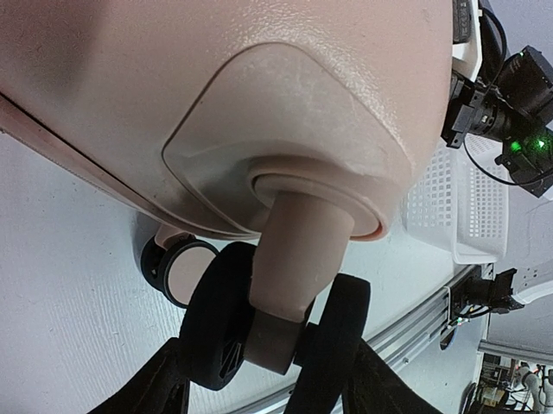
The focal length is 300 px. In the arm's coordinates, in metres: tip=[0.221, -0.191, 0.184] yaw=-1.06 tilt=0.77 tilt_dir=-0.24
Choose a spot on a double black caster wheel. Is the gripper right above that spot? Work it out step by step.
Double black caster wheel: at (174, 271)
Where the gripper would land: (266, 354)
Offset right in the image ~ 0.002 m
Offset up in the image ~ 0.012 m
Image right, in the arm's axes = (cos(yaw), sin(yaw)) = (cos(-1.06), sin(-1.06)) = (0.489, -0.872)
Image up, in the arm's axes = (-sin(yaw), cos(yaw)) = (0.872, 0.489)
Move = offset right * image right + offset up * image up = 0.002 * (0.489, -0.872) + 0.012 * (0.872, 0.489) = (0.011, 0.004) m
Goal = tip + move = (0.221, -0.191) + (0.011, 0.004) = (0.232, -0.187) m
Length of the move = sqrt(0.011**2 + 0.004**2) = 0.012 m
Lined up (within 0.02 m)? 0.012 < 0.02, so yes
